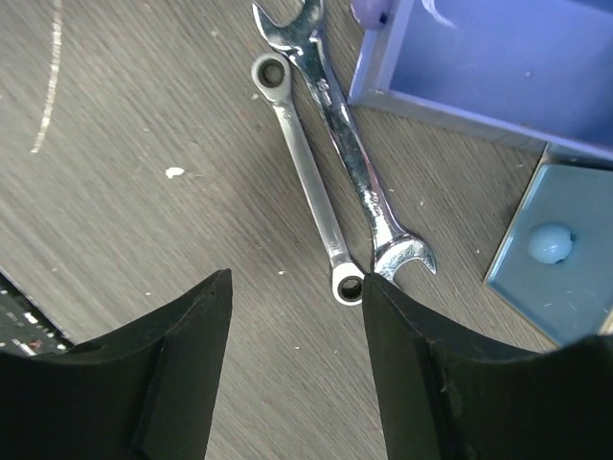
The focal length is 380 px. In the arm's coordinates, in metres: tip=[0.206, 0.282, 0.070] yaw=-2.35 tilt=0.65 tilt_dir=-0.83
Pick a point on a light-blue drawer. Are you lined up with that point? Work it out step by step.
Light-blue drawer: at (551, 241)
Going straight down, the gripper lands at: (293, 241)
Error right in the picture ≈ 0.114 m
Error up in the picture ≈ 0.010 m
Picture right, in the arm's axes = (cos(yaw), sin(yaw)) = (cos(-2.35), sin(-2.35)) = (-0.703, -0.711)
Picture up, in the arm's axes = (-sin(yaw), cos(yaw)) = (0.711, -0.703)
Move = error right · picture right + error up · picture up = 0.114 · (-0.703, -0.711) + 0.010 · (0.711, -0.703) = (-0.073, -0.088) m
Goal = tip + move = (0.206, 0.282) + (-0.073, -0.088) = (0.133, 0.194) m
Distance to move = √((-0.073)² + (-0.088)²) = 0.114 m
Lined up (within 0.02 m)? 0.114 ≥ 0.02, so no
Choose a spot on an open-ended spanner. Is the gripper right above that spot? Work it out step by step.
Open-ended spanner: at (345, 153)
Going straight down, the gripper lands at: (293, 241)
Error right in the picture ≈ 0.026 m
Error up in the picture ≈ 0.047 m
Picture right, in the arm's axes = (cos(yaw), sin(yaw)) = (cos(-2.35), sin(-2.35)) = (-0.703, -0.711)
Picture up, in the arm's axes = (-sin(yaw), cos(yaw)) = (0.711, -0.703)
Move = error right · picture right + error up · picture up = 0.026 · (-0.703, -0.711) + 0.047 · (0.711, -0.703) = (0.015, -0.052) m
Goal = tip + move = (0.206, 0.282) + (0.015, -0.052) = (0.221, 0.230) m
Distance to move = √(0.015² + (-0.052)²) = 0.054 m
Lined up (within 0.02 m)? 0.054 ≥ 0.02, so no
